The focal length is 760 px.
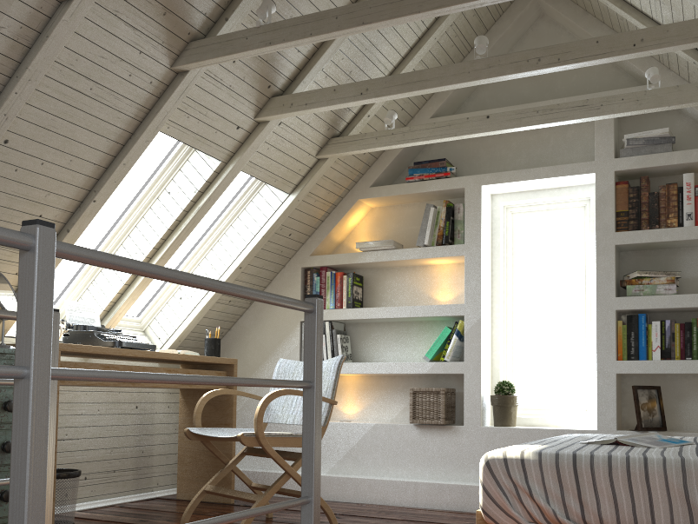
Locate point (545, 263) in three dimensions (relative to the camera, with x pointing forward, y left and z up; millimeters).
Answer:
(4424, -1131, -14)

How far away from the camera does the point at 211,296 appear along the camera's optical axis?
4.37m

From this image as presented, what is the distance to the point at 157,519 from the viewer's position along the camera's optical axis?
3562 millimetres

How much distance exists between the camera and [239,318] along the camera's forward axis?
4835mm

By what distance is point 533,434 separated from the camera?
3929 mm

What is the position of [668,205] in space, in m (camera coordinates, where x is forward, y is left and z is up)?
(3.88, -1.60, 0.28)

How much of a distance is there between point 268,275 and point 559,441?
8.34 feet

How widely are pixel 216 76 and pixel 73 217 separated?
0.85 meters

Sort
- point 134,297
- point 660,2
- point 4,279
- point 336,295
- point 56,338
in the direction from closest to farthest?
point 56,338 < point 4,279 < point 660,2 < point 134,297 < point 336,295

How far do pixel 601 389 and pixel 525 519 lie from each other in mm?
1902

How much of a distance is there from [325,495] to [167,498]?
0.91 meters

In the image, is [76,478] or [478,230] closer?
[76,478]

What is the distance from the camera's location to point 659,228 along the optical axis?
3.89 metres

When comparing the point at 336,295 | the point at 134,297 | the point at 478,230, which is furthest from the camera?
the point at 336,295

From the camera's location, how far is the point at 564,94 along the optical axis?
14.4 feet

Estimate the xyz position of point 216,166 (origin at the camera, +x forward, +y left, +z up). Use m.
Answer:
(3.69, 0.63, 0.45)

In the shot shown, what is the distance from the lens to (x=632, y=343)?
3.83 m

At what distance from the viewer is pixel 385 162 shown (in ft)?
15.0

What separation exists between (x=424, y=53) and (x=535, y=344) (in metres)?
1.71

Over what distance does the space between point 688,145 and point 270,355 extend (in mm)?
2616

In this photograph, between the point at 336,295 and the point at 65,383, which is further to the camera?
the point at 336,295

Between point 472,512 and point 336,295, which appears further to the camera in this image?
point 336,295

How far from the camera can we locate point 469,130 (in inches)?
150
